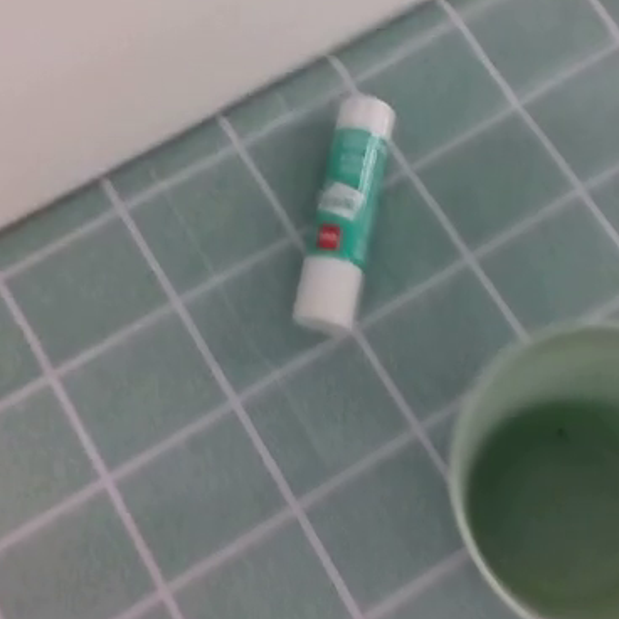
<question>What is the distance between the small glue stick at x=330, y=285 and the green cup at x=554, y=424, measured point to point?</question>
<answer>3.4 inches</answer>
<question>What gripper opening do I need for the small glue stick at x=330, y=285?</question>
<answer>0.8 inches</answer>
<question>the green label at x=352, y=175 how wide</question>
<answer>0.8 inches</answer>
